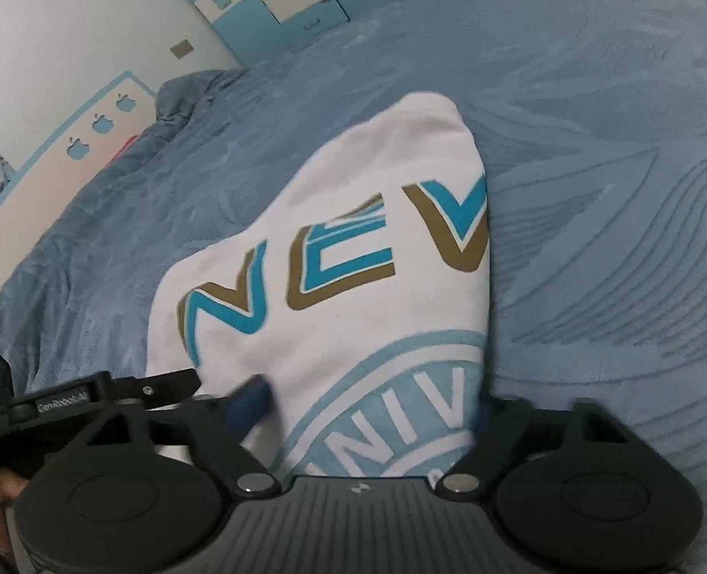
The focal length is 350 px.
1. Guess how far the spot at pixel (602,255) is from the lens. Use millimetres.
120 mm
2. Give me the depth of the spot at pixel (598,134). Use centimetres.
15.6 cm
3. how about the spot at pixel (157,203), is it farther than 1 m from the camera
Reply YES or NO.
NO
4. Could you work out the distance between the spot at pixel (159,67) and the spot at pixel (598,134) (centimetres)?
185.3 cm
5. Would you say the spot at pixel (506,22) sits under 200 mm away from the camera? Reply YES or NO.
NO
